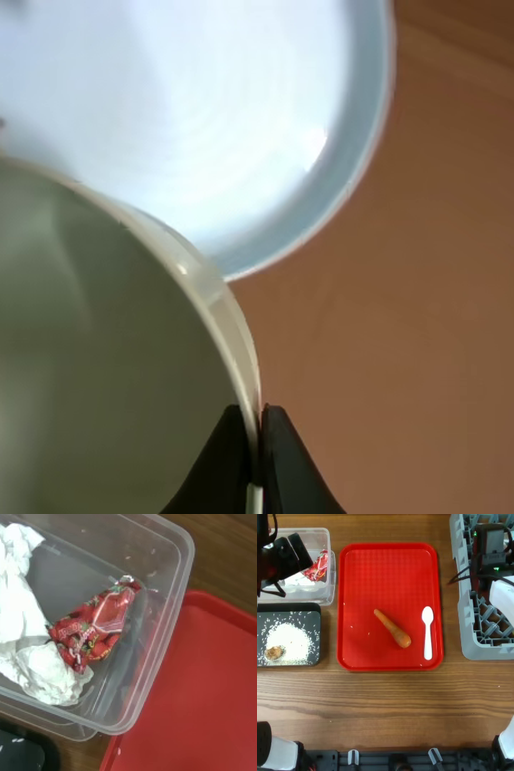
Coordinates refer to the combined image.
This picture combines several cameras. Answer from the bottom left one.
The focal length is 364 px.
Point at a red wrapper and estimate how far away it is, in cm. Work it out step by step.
Pixel: (93, 631)
Edge pixels: (88, 602), (115, 644)
Size in pixels = sqrt((115 - 88)**2 + (644 - 602)**2) = 50 px
Physical size ~ 5.1 cm
Distance from the camera = focal length * physical size / size in pixels = 364 * 5.1 / 50 = 37.1 cm
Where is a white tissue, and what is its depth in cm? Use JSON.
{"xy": [8, 609], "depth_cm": 32.7}
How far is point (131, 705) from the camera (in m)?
0.285
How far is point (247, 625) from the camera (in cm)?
42.1
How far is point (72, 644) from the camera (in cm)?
34.0
